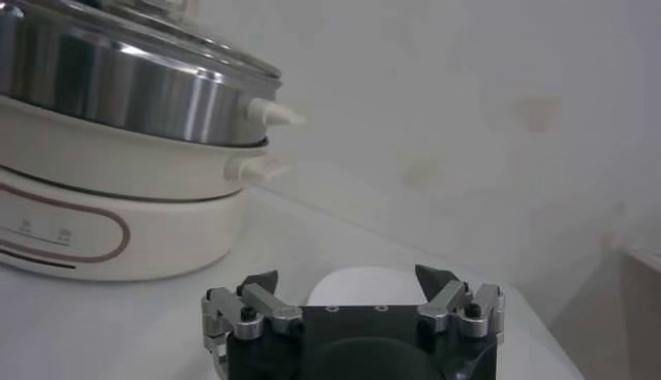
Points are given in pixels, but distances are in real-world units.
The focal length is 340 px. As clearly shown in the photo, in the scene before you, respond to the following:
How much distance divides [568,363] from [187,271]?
51.1cm

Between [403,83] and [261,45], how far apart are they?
11.37 inches

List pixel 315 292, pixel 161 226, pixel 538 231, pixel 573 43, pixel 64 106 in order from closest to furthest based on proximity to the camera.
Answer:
pixel 64 106 < pixel 161 226 < pixel 315 292 < pixel 573 43 < pixel 538 231

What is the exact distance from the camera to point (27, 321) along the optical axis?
254 millimetres

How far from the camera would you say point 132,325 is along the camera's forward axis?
283mm

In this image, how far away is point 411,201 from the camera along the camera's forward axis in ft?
2.228

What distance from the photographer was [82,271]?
0.967 ft

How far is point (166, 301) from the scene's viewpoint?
323 millimetres

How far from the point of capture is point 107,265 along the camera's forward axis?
0.301m

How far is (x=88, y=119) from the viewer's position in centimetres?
25.2

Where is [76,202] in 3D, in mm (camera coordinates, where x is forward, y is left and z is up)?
(273, 208, -5)

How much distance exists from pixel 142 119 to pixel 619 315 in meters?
0.864

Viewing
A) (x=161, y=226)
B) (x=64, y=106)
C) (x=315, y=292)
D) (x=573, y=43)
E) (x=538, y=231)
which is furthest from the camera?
(x=538, y=231)

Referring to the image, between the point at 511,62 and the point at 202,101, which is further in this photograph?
the point at 511,62

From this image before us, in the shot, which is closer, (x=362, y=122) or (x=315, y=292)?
(x=315, y=292)

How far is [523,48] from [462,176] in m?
0.243

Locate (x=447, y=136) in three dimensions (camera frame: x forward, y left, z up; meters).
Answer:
(0.640, -0.216, 0.112)

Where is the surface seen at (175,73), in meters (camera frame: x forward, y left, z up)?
(0.267, 0.125, 0.097)

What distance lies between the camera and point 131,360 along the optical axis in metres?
0.252

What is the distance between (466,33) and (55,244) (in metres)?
0.652

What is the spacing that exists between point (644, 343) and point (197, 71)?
88.1cm

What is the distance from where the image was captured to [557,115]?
1.971ft

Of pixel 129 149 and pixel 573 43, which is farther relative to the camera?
pixel 573 43
